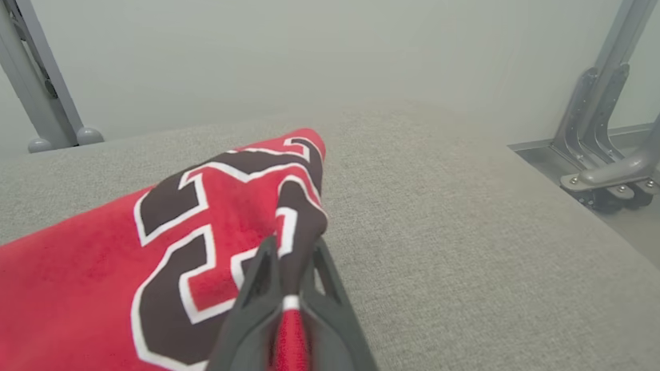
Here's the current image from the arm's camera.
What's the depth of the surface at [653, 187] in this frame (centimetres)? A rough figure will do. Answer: 82
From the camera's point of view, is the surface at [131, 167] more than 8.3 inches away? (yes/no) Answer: Yes.
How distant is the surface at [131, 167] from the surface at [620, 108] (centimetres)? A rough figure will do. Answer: 93
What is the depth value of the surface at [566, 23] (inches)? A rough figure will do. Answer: 29
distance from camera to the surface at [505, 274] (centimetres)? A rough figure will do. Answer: 24
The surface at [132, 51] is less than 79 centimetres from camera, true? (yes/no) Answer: Yes.
